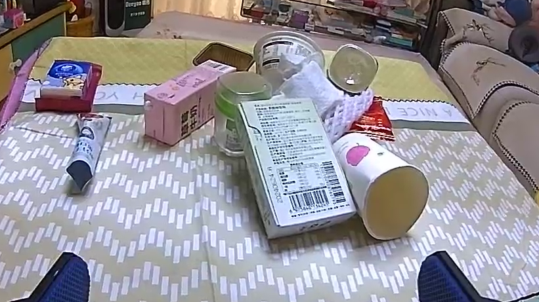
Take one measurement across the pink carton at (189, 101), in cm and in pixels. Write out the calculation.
Physical size ≈ 5.9 cm
Endpoints: (176, 75), (201, 125)
Size in the image = √((201 − 176)² + (125 − 75)²) = 56 px
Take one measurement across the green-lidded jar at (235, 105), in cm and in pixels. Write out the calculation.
Physical size ≈ 8.2 cm
Endpoints: (216, 144), (252, 72)
Size in the image = √((252 − 216)² + (144 − 72)²) = 80 px
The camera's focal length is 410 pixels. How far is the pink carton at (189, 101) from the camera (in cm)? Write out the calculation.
Depth = focal length × physical size ÷ size in the image = 410 × 5.9 ÷ 56 = 43.2 cm
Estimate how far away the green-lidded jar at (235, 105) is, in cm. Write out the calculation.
Depth = focal length × physical size ÷ size in the image = 410 × 8.2 ÷ 80 = 42.0 cm
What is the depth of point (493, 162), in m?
0.466
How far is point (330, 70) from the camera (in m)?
0.439
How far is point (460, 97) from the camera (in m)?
1.890
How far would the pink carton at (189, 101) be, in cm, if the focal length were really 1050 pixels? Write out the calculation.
Depth = focal length × physical size ÷ size in the image = 1050 × 5.9 ÷ 56 = 110.6 cm
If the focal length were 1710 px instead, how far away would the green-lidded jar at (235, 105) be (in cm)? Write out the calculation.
Depth = focal length × physical size ÷ size in the image = 1710 × 8.2 ÷ 80 = 175.3 cm
